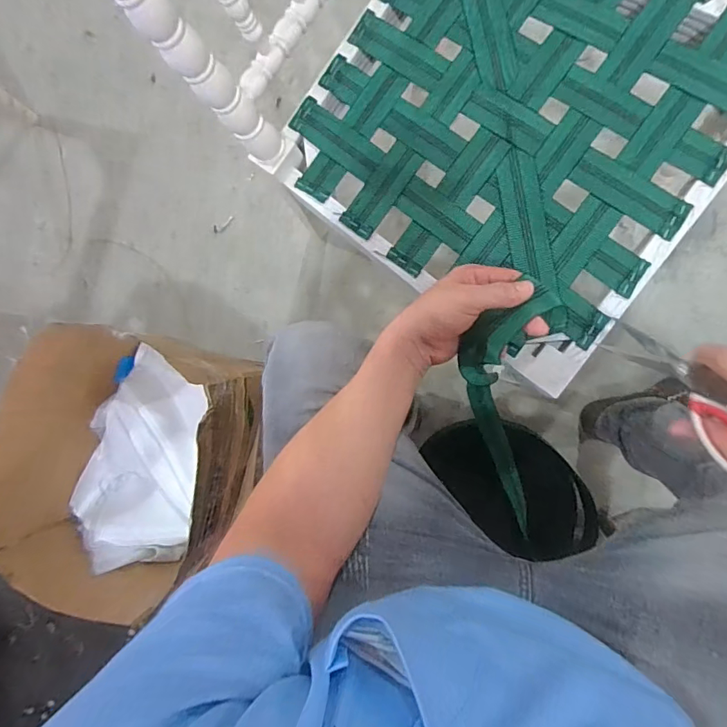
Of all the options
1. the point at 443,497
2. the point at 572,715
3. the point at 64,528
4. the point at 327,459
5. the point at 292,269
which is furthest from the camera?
the point at 292,269

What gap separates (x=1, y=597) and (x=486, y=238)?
1.334 metres

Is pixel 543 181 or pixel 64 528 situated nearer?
pixel 543 181

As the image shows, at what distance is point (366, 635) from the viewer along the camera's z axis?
274mm

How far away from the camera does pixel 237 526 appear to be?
388 mm

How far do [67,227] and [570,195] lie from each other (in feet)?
3.622

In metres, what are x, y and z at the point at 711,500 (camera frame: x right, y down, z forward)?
(0.352, 0.138, 0.475)

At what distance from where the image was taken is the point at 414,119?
0.573 metres

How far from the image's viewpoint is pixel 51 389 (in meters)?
0.740

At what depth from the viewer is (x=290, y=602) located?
31.4cm

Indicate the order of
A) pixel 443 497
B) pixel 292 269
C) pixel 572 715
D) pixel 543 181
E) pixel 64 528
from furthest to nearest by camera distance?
pixel 292 269 > pixel 64 528 > pixel 543 181 > pixel 443 497 > pixel 572 715

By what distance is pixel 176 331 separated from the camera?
1076 mm

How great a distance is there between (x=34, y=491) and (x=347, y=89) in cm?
79.0

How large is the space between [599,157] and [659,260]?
0.134 m

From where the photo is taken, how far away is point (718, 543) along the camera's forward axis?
17.17 inches

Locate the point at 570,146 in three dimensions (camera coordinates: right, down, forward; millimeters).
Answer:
(238, -249, 538)

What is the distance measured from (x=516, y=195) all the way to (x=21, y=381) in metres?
0.724

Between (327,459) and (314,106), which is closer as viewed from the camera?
(327,459)

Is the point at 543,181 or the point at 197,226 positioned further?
the point at 197,226

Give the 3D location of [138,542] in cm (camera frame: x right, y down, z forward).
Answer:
(-39.6, 31.4, 82.6)

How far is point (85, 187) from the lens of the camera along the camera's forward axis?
112.0 centimetres

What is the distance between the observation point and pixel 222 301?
1.070 m

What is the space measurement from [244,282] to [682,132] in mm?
825
